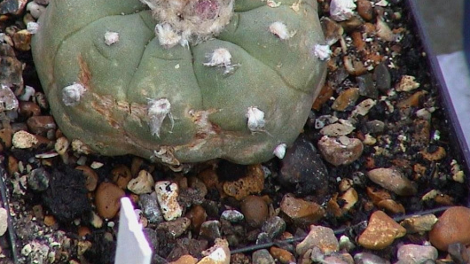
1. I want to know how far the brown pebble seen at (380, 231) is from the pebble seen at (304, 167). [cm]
2.7 cm
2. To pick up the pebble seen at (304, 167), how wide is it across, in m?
0.011 m
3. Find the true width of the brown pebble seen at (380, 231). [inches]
0.3 in
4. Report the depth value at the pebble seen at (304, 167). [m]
0.299 m
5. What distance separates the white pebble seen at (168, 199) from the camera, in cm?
29.1 cm
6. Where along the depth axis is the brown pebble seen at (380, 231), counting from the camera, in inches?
11.1 in
